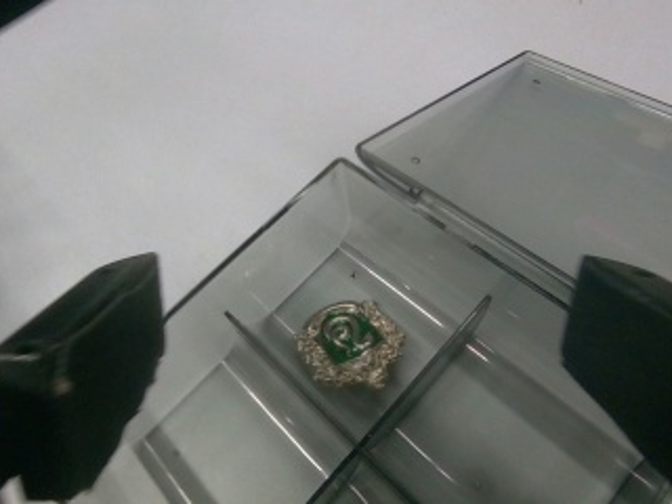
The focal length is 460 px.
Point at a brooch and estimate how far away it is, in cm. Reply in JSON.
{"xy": [349, 341], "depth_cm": 15.0}
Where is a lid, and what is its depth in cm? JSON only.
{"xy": [547, 160], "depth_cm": 18.8}
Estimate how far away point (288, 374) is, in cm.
14.9
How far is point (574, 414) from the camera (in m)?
0.140
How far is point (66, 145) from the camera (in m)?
0.244
